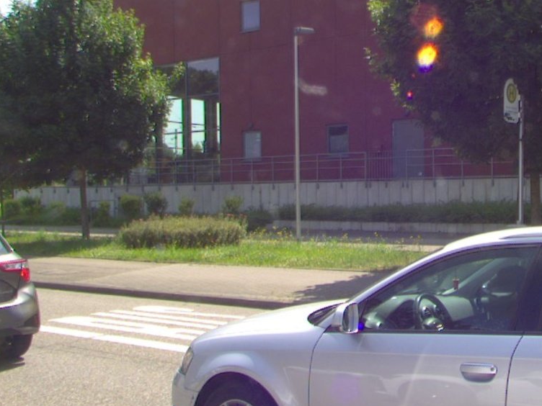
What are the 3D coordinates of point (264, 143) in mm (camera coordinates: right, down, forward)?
(-213, -2639, 32997)

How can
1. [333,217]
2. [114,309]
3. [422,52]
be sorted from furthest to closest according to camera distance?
[333,217] > [422,52] > [114,309]

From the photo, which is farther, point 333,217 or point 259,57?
point 259,57

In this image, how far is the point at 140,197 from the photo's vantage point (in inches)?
1293

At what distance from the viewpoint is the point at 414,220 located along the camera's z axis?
2474 centimetres

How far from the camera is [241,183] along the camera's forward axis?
3169 cm

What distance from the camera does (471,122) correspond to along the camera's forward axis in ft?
42.3

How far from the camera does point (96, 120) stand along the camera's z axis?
2212 centimetres

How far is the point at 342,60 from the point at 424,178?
7125 mm

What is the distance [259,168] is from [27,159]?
32.5ft

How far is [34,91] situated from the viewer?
21969 millimetres

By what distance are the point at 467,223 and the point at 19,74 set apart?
14.6 meters

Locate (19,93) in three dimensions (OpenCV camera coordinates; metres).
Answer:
(-7.59, -3.26, 23.20)

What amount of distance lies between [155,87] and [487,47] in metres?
13.9

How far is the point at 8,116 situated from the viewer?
71.2 ft

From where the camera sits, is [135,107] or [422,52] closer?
[422,52]

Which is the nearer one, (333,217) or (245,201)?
(333,217)

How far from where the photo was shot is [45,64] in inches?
853

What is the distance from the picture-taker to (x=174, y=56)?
3683 cm

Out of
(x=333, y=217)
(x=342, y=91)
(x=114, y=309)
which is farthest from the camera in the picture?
(x=342, y=91)

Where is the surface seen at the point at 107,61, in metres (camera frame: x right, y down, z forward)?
(-4.79, -4.08, 22.13)

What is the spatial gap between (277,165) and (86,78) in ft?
39.9

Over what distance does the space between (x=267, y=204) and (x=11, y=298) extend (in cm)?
2352
